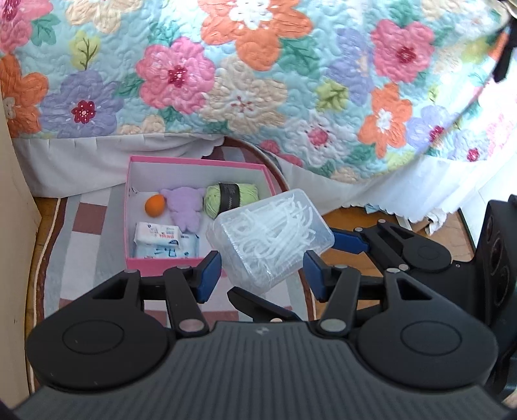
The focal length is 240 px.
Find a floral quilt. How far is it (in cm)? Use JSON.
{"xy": [349, 89], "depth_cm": 35.9}
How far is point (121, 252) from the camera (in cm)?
38.6
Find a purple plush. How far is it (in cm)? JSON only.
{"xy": [184, 200], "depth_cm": 47.0}
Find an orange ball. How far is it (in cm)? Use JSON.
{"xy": [155, 204], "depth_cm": 44.0}
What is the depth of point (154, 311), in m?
0.349
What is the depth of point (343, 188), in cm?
55.1
